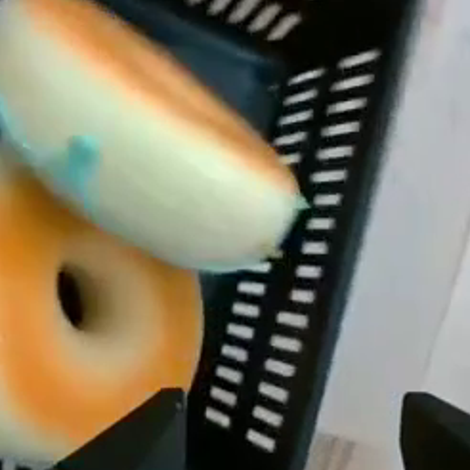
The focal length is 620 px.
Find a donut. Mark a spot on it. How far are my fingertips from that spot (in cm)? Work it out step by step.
Where the fingertips would meet: pixel (297, 417), depth ≈ 10.9 cm
Donut: pixel (149, 155), depth ≈ 11.6 cm
Ahead = object depth − fingertip depth = 11.6 − 10.9 = 0.7 cm
Right of the fingertips ≈ -2.7 cm
Down from the fingertips ≈ -4.8 cm
Distance = √(ahead² + right² + down²) = √(0.7² + (-2.7)² + (-4.8)²) = 5.6 cm
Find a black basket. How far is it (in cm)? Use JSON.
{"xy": [285, 31], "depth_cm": 19.3}
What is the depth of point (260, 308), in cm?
17.9
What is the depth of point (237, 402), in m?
0.177
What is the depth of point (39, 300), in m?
0.131
